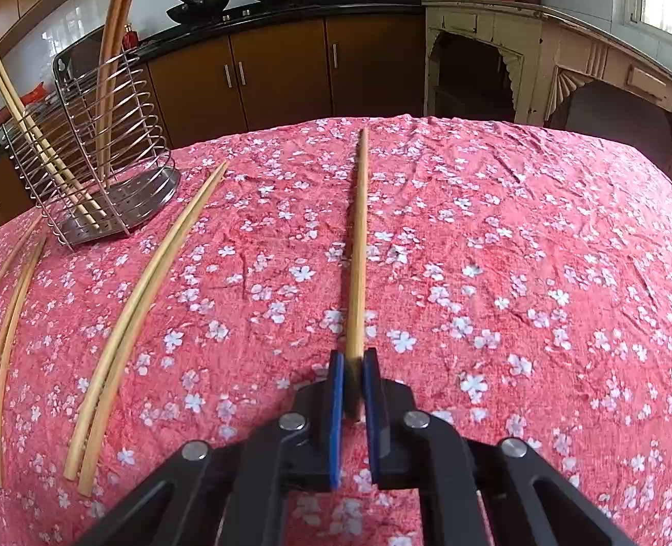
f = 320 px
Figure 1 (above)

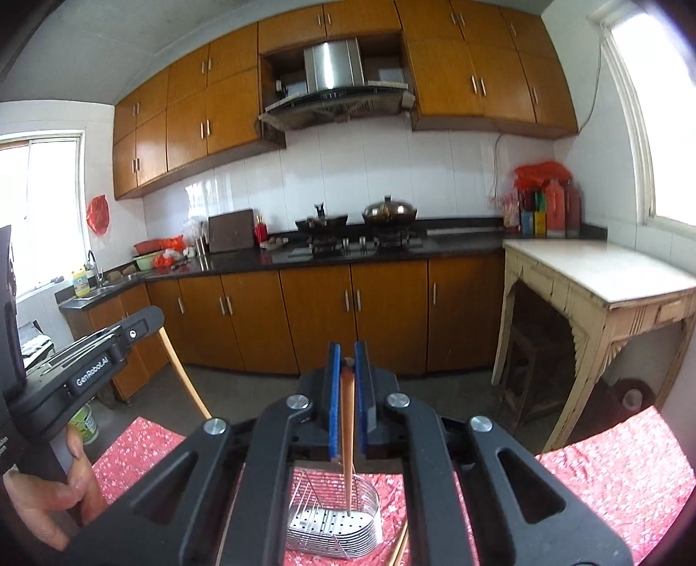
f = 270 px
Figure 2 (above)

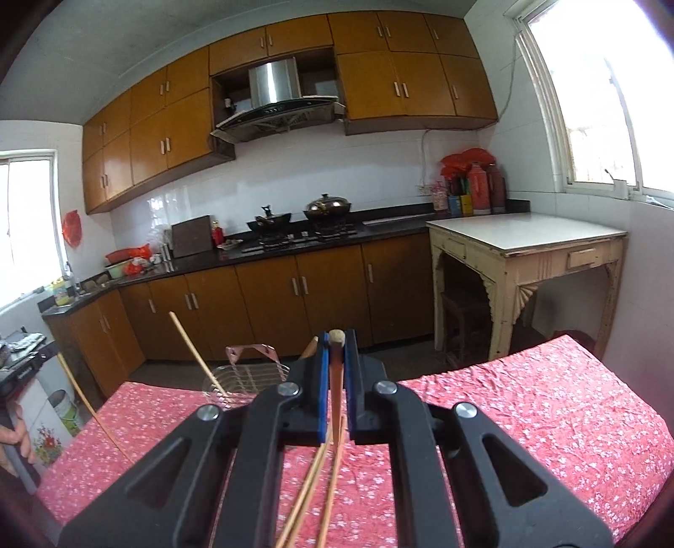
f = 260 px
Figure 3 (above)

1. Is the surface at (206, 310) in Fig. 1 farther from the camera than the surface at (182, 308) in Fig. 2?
Nope
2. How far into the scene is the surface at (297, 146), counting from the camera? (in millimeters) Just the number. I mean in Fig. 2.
1664
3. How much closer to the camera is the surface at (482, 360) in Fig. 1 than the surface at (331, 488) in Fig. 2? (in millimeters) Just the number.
198
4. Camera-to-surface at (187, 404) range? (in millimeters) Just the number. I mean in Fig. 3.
460
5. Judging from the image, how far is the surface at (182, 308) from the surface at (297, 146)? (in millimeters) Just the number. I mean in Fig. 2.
1351
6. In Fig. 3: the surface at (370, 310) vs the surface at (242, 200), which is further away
surface at (242, 200)
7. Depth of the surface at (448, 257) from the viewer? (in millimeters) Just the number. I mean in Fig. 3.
1338
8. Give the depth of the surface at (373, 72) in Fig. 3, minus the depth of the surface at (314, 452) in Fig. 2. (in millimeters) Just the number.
1221
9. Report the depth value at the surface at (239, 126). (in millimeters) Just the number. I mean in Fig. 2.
1314
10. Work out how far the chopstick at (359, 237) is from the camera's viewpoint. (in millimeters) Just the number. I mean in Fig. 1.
176
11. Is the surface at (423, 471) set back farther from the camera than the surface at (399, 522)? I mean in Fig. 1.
Nope
